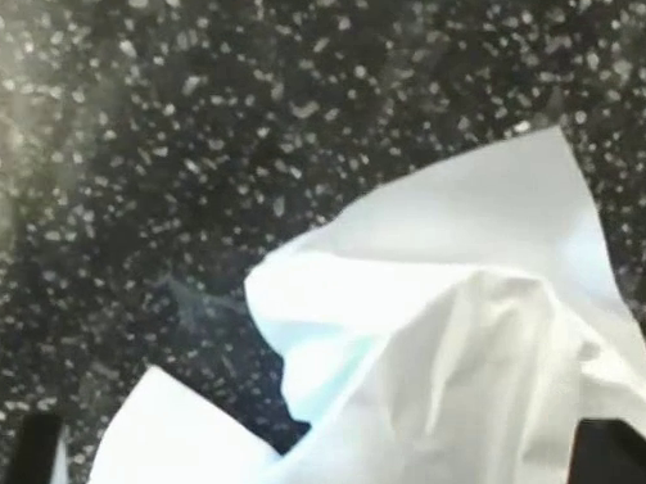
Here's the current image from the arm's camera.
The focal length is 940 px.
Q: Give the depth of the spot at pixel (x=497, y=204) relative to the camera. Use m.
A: Somewhere near 0.180 m.
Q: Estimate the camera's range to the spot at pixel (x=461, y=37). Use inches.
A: 7.2 in, roughly.
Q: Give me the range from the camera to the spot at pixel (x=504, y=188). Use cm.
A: Its depth is about 18.1 cm.
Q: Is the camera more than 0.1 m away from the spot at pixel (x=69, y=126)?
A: yes
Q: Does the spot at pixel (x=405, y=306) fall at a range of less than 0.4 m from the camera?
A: yes
